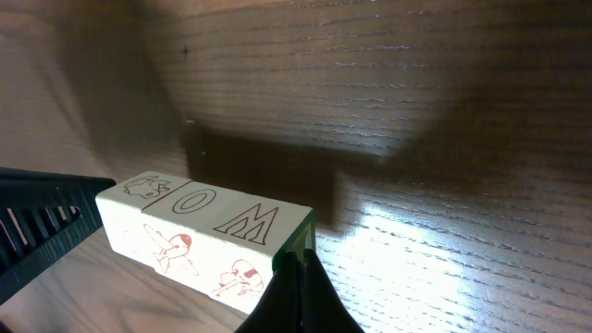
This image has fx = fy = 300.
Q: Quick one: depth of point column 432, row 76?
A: Point column 432, row 76 sits about 0.10 m away.
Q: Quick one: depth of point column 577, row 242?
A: Point column 577, row 242 sits about 0.09 m away.
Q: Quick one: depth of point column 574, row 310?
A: Point column 574, row 310 sits about 0.09 m away.
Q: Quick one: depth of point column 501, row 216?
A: Point column 501, row 216 sits about 0.10 m away.
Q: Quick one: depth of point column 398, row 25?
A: Point column 398, row 25 sits about 0.10 m away.
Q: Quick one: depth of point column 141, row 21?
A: Point column 141, row 21 sits about 0.16 m away.
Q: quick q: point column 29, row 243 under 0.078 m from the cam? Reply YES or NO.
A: NO
